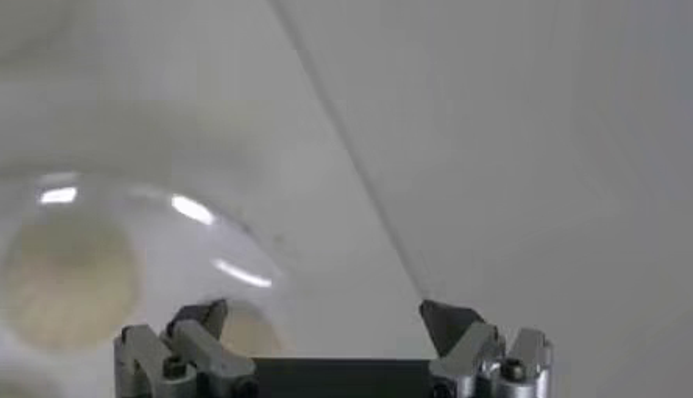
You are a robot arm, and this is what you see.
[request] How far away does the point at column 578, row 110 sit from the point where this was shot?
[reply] 0.377 meters
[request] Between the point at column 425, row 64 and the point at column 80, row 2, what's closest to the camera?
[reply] the point at column 80, row 2
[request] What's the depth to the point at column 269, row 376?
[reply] 0.155 meters
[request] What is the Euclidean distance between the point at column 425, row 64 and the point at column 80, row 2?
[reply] 0.300 meters
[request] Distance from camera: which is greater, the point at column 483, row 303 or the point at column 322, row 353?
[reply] the point at column 483, row 303
